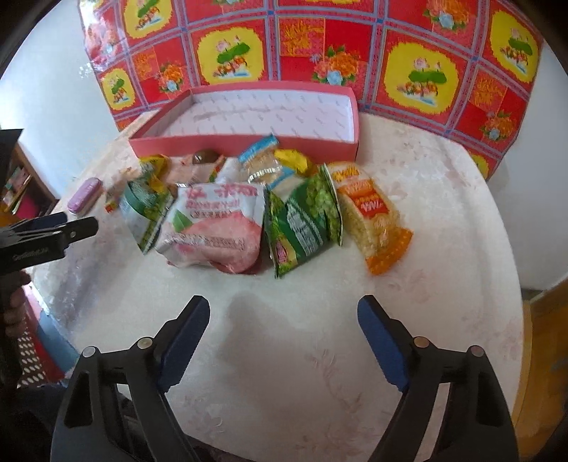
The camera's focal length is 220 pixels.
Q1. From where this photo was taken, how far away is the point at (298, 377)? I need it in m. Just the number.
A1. 0.106

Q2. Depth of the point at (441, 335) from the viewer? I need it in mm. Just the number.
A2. 109

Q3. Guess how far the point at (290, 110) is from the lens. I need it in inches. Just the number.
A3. 10.7

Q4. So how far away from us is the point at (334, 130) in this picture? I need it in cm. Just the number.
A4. 23.8

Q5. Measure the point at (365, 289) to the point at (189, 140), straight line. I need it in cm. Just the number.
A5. 21.9

